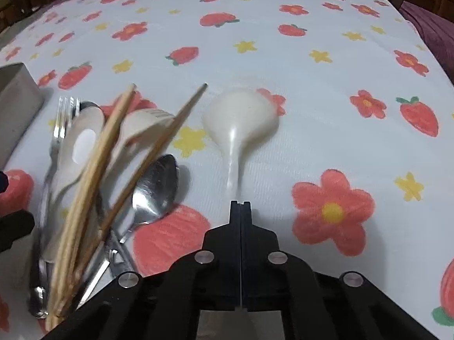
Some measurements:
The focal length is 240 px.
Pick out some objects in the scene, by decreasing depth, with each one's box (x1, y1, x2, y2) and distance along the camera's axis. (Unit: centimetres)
white plastic spoon: [203, 88, 278, 220], 16.6 cm
white plastic spoon: [41, 106, 104, 263], 16.0 cm
silver metal spoon: [76, 154, 178, 307], 13.0 cm
wooden chopstick: [46, 84, 135, 331], 11.5 cm

